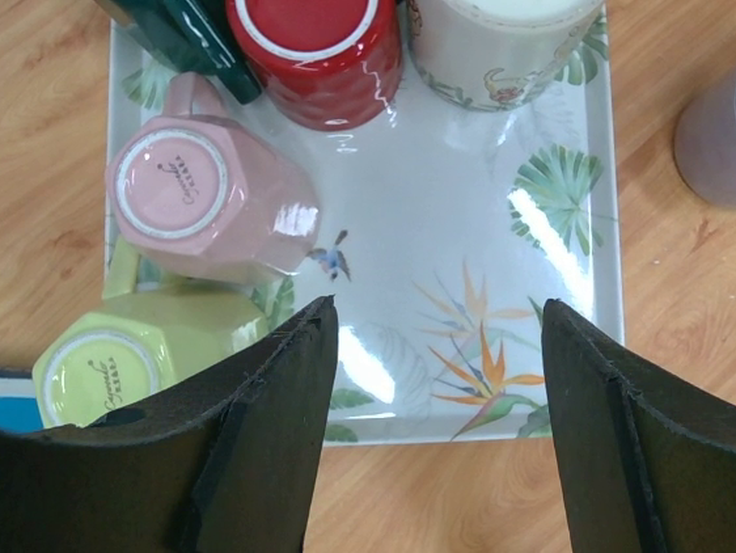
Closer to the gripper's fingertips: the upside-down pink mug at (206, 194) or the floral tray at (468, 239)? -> upside-down pink mug
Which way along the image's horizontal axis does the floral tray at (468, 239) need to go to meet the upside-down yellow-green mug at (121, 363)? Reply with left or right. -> left
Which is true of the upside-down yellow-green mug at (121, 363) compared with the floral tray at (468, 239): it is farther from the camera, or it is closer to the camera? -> closer
